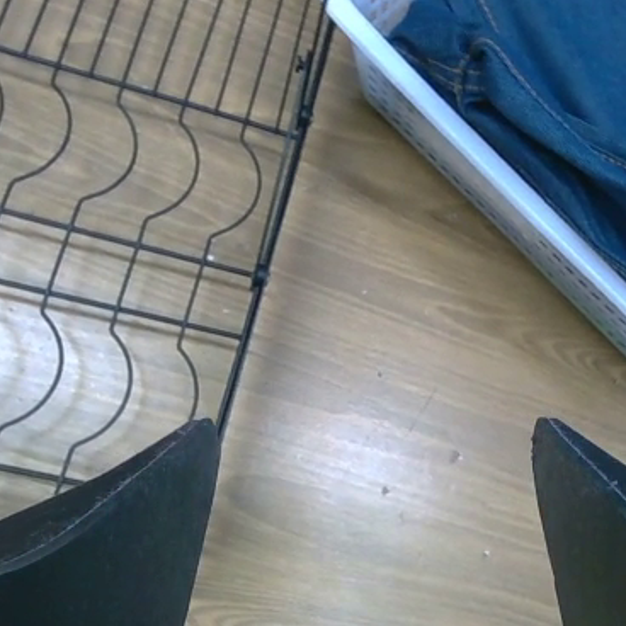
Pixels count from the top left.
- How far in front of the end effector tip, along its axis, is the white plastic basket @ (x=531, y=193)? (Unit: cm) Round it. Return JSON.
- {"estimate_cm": 19}
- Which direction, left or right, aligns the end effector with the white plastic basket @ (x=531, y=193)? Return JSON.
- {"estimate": "right"}
